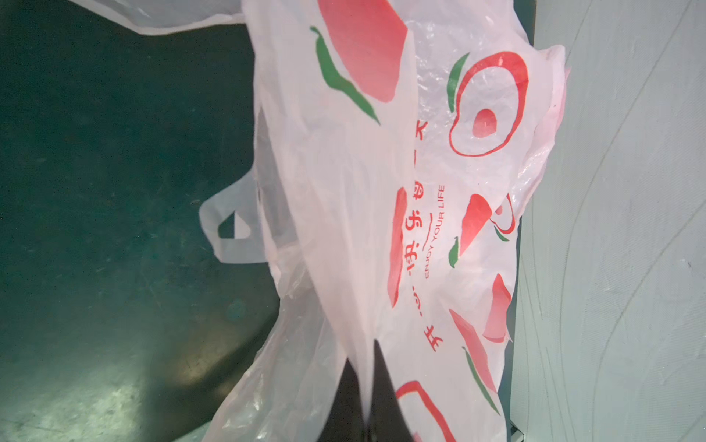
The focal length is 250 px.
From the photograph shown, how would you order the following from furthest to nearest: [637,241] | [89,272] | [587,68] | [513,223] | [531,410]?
[531,410]
[587,68]
[637,241]
[513,223]
[89,272]

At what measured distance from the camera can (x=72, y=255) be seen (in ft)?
0.43

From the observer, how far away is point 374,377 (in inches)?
2.79

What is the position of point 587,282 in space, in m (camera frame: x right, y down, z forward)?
(0.326, 0.093, 0.355)

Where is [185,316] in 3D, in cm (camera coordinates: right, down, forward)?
(-11.3, 6.2, 15.9)

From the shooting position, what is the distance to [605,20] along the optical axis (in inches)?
13.03

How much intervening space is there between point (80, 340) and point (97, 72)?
13.4 cm

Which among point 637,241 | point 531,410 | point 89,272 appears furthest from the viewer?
point 531,410

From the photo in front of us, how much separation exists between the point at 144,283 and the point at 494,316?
0.933 feet

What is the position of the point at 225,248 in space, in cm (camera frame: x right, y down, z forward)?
(-9.1, 2.2, 16.8)

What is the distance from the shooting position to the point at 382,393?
0.07m

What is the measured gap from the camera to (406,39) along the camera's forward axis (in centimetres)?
12.1

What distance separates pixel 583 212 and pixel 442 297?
0.977 ft

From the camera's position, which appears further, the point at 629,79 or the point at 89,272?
the point at 629,79

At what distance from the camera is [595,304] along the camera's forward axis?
1.146ft

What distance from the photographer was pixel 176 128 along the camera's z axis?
148 mm

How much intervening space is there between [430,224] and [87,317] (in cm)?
21.5

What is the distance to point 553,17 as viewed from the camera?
14.74 inches

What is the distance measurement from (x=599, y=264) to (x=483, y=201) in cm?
27.0

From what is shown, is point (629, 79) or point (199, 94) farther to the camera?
point (629, 79)

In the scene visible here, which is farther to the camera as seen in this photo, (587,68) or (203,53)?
(587,68)

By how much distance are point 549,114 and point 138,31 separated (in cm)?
30.7

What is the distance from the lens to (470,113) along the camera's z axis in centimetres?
17.3
